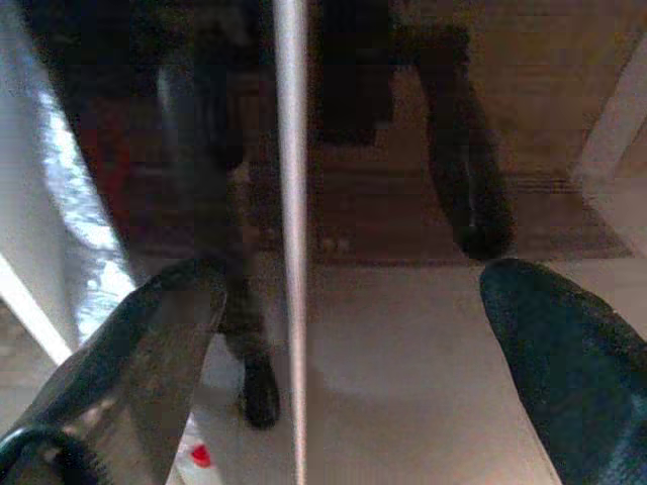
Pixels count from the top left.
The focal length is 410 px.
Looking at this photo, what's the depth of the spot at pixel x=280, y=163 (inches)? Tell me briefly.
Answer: About 3.1 inches.
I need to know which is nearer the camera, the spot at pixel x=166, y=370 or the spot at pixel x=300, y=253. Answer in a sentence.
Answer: The spot at pixel x=166, y=370 is the nearer one.
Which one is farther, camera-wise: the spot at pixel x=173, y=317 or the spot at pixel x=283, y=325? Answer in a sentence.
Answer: The spot at pixel x=283, y=325 is further.
